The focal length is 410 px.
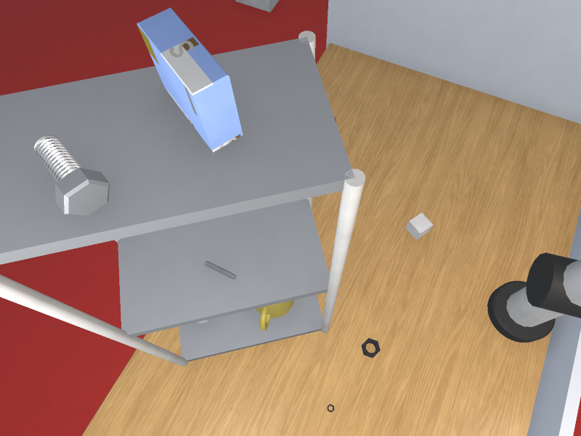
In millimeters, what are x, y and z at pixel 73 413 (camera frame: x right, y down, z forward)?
(-719, 646, 1360)

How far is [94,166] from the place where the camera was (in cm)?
31.6

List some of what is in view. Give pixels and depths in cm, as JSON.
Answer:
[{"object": "block", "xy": [419, 226], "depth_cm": 89.6}, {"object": "box", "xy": [192, 78], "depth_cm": 26.5}, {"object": "bolt", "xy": [73, 180], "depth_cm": 27.4}]

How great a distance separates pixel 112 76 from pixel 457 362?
2.550 ft

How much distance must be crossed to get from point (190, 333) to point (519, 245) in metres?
0.734

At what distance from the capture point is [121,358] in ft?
4.690

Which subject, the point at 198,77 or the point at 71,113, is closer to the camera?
the point at 198,77

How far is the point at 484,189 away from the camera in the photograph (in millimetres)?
970

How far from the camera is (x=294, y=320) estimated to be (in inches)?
33.03

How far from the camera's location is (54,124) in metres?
0.335

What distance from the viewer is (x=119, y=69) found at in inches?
79.69

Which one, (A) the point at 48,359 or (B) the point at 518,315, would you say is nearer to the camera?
(B) the point at 518,315

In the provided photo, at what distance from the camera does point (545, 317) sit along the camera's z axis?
2.385ft

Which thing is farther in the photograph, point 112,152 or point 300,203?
point 300,203

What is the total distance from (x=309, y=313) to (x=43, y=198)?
0.620 meters

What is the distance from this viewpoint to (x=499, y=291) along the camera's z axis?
2.725ft

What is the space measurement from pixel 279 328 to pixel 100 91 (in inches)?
23.76

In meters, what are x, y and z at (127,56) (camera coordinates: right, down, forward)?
(-0.819, -0.812, 2.061)
